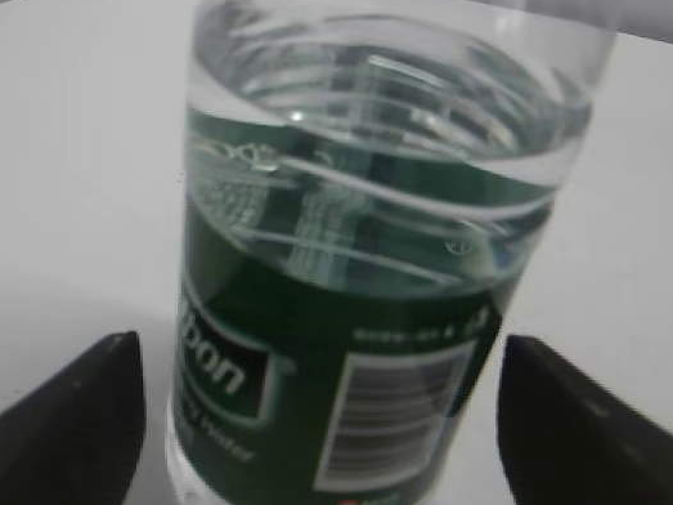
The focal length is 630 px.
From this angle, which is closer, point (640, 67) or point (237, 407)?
point (237, 407)

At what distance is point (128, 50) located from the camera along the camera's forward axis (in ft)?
1.15

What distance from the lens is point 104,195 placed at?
0.758ft

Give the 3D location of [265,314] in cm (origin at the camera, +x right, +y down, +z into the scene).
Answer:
(-1.0, 0.9, 9.1)

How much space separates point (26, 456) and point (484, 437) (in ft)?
0.40

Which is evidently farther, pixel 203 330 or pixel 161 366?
pixel 161 366

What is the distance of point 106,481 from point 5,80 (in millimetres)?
259

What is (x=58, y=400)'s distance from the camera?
91mm

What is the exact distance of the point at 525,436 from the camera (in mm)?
110

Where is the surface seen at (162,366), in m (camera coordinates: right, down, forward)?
(-0.047, 0.030, 0.170)

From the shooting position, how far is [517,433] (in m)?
0.11

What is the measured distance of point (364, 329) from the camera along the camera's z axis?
89 millimetres

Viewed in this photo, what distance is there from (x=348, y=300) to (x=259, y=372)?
0.068 ft

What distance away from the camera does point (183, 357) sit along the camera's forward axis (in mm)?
113

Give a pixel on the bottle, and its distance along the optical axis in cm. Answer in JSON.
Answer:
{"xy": [366, 296], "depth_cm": 8.6}

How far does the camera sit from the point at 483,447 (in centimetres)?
16.7

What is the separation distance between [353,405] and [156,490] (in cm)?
6.8

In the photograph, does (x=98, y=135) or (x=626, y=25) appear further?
(x=626, y=25)
